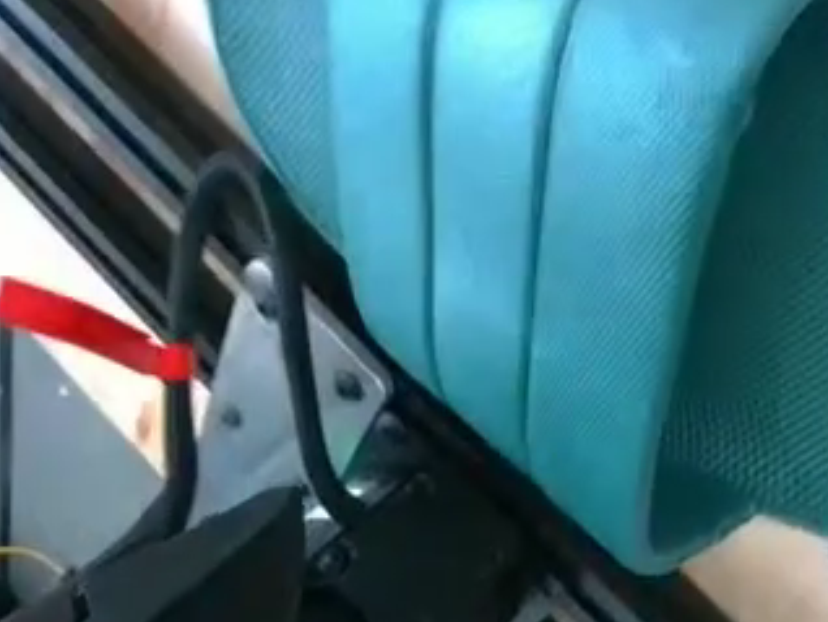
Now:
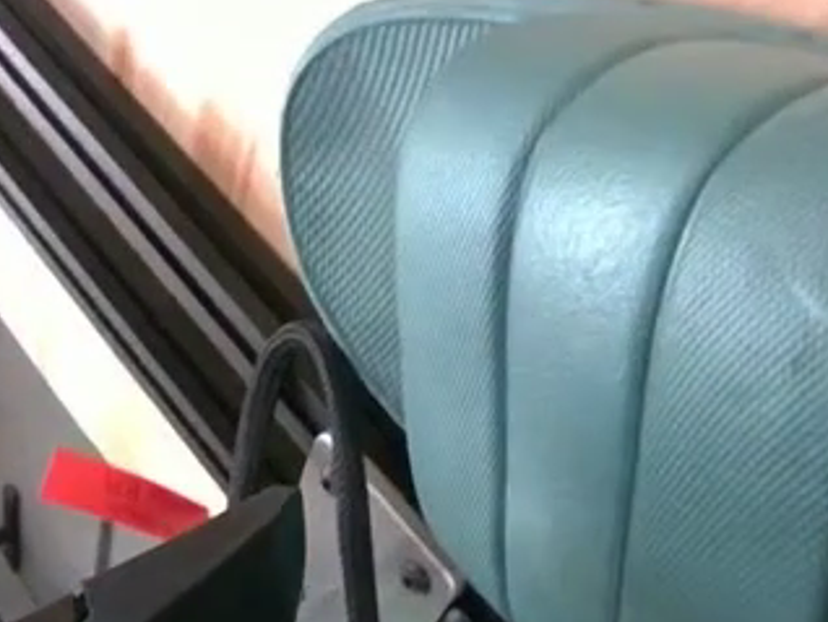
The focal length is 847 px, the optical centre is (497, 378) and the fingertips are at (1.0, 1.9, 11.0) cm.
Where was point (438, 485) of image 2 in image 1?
[374, 273]
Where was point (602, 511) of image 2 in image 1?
[514, 256]
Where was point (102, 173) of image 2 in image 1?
out of view
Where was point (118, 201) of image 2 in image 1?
[24, 39]
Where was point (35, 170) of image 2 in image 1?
out of view
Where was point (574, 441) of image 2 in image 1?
[491, 202]
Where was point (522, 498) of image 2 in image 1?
[447, 268]
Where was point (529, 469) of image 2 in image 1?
[453, 240]
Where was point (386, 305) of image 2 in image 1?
[318, 122]
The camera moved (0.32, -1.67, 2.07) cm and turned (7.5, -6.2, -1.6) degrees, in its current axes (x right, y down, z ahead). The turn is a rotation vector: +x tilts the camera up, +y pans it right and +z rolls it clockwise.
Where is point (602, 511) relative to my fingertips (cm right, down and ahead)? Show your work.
Match in image 1: (514, 256)
Lens distortion: small
Without the rotation = (514, 256) rotated by (-7.5, 6.2, 1.6) degrees = (608, 369)
Shift in y = 369 - 511 = -142 px
Pixels from centre = 369 - 378 = -9 px
Depth = (focal length · move down - pixels from centre · move ahead) / shift = (847 · (-1.67) - (-9) · 2.07) / (-142) = (-1414.49 - (-18.63)) / (-142) = -1395.86 / (-142) = 9.8 cm
Right of the camera = (x - centre x) · depth / focal length = (602 - 497) · 9.8 / 847 = 1.2 cm
Down from the camera = (y - centre y) · depth / focal length = (511 - 378) · 9.8 / 847 = 1.5 cm
From the fingertips = (right, down, depth) - fingertips = (1.2, 1.5, 9.8) - (1.0, 1.9, 11.0) = (0.2, -0.4, -1.2) cm
Between the fingers? yes
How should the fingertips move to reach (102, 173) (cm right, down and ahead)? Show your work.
Match in image 1: out of view, so can't triangulate
Depth by eye ≈ 24.7 cm
Right of the camera = (x - centre x) · depth / focal length = (102 - 497) · 24.7 / 847 = -11.5 cm
Down from the camera = (y - centre y) · depth / focal length = (173 - 378) · 24.7 / 847 = -6.0 cm
From the fingertips = (right, down, depth) - fingertips = (-11.5, -6.0, 24.7) - (1.0, 1.9, 11.0) = (-12.5, -7.9, 13.7) cm
Between the fingers? no
